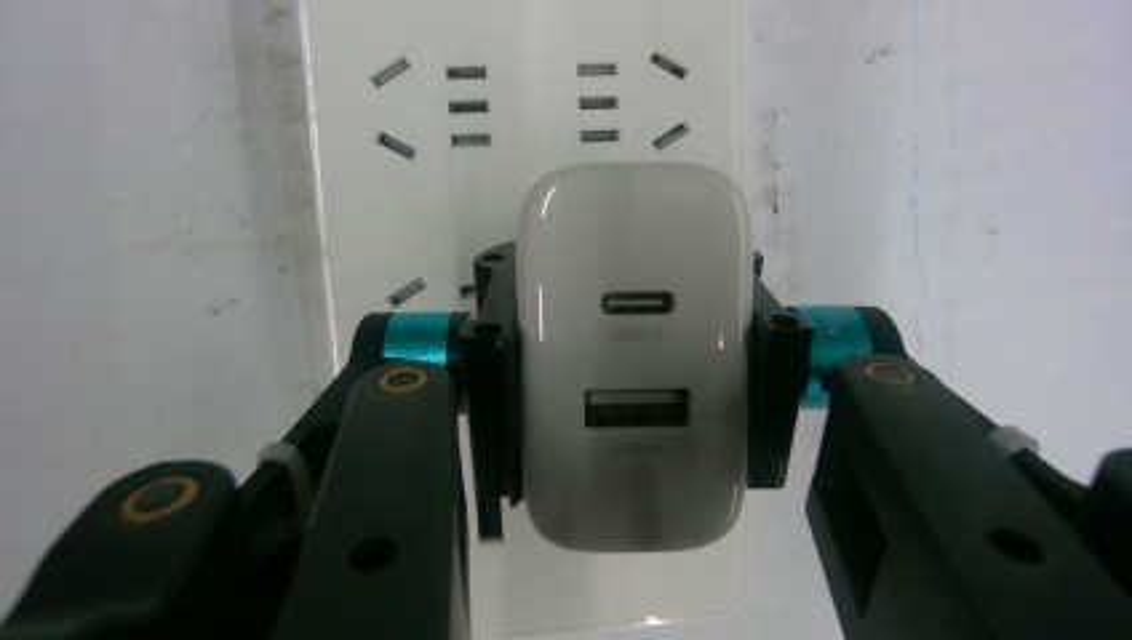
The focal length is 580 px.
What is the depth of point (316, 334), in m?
0.143
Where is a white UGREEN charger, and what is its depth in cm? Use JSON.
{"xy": [634, 244], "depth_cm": 8.5}
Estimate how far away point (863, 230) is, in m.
0.151
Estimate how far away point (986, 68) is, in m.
0.149
